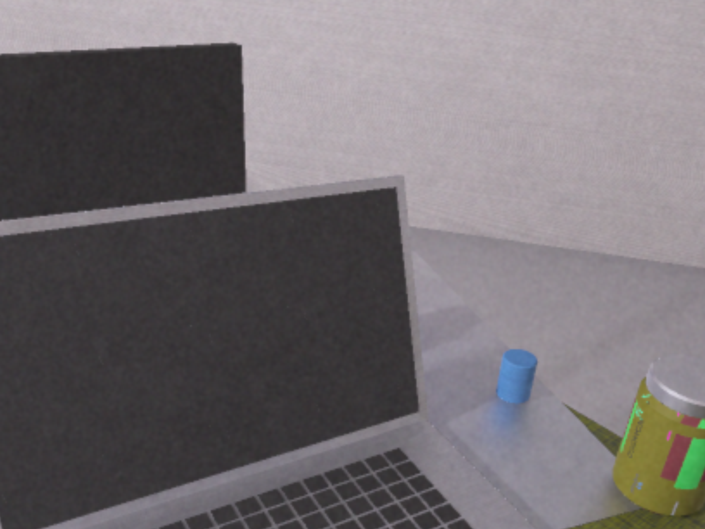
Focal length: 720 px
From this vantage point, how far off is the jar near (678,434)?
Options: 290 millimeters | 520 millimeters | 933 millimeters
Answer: 520 millimeters
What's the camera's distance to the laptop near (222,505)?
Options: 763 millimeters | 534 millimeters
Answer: 534 millimeters
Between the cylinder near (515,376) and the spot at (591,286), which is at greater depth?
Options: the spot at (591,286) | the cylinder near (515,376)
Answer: the spot at (591,286)
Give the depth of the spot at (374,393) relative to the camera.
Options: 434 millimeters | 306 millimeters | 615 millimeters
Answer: 615 millimeters
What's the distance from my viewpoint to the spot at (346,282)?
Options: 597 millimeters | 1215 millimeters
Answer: 597 millimeters
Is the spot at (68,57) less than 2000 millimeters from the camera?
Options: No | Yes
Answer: Yes
